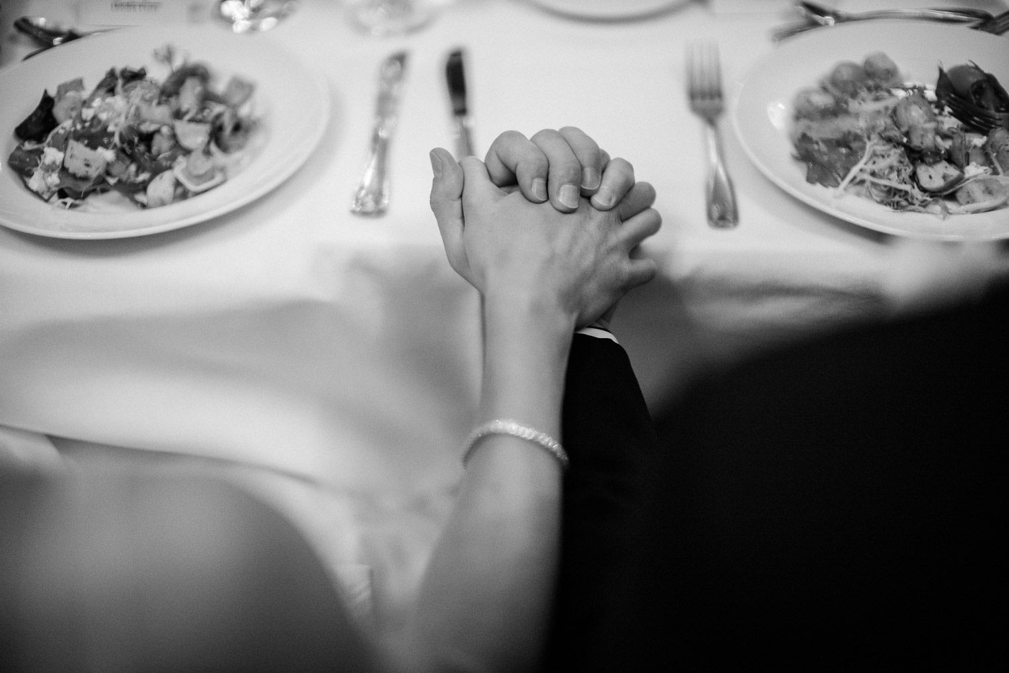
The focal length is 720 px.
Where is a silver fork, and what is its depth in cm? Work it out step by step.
Location: (709, 114)
Endpoints: (697, 46), (724, 227)
Size in the image = √((724 - 697)² + (227 - 46)²) = 183 px
True size ≈ 15.3 cm
Distance = focal length · true size / size in the image = 720 · 15.3 / 183 = 60.2 cm
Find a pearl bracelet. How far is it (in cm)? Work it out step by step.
Location: (516, 433)
Endpoints: (471, 433), (563, 447)
Size in the image = √((563 - 471)² + (447 - 433)²) = 93 px
True size ≈ 5.9 cm
Distance = focal length · true size / size in the image = 720 · 5.9 / 93 = 45.7 cm
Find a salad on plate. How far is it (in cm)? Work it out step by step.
Location: (136, 136)
Endpoints: (7, 161), (253, 114)
Size in the image = √((253 - 7)² + (161 - 114)²) = 250 px
True size ≈ 19.9 cm
Distance = focal length · true size / size in the image = 720 · 19.9 / 250 = 57.3 cm
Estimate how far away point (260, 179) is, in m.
0.544
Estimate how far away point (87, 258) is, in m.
0.528
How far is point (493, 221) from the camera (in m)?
0.524
